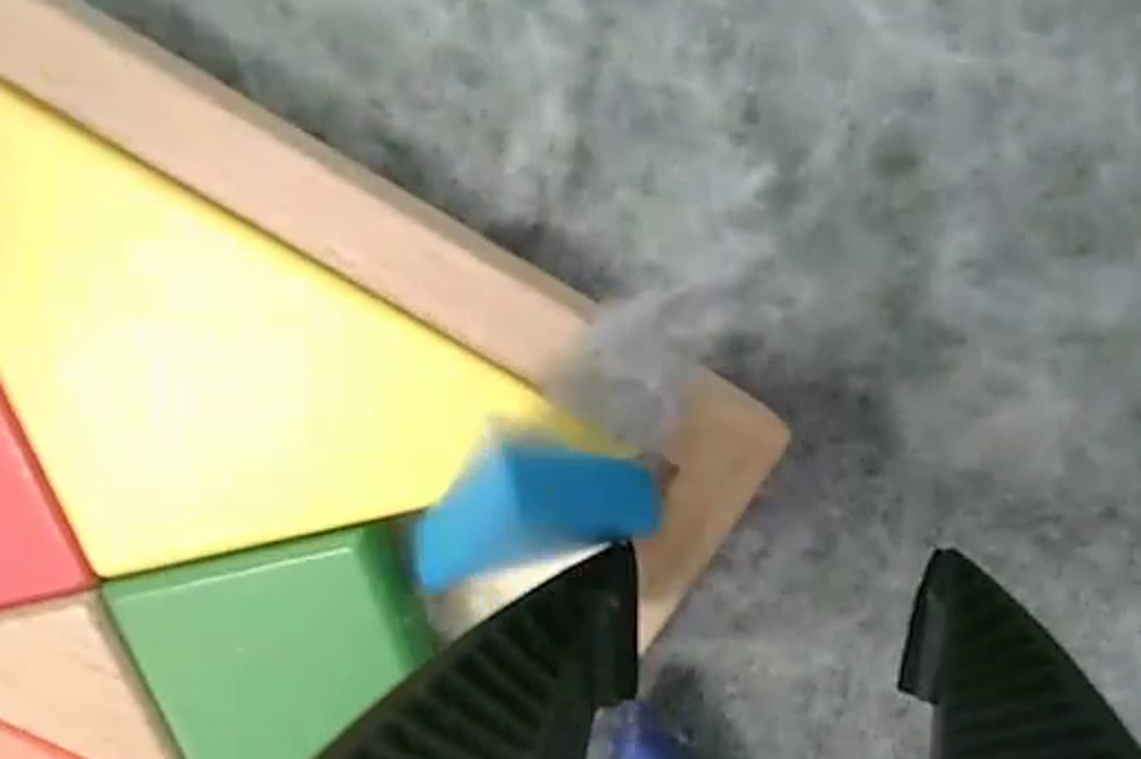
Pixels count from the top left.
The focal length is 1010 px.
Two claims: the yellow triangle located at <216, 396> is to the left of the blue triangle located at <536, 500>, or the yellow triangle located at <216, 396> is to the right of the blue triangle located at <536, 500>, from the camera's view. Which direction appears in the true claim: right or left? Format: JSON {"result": "left"}
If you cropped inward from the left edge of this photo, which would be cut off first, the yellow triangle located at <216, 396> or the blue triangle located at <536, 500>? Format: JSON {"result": "the yellow triangle"}
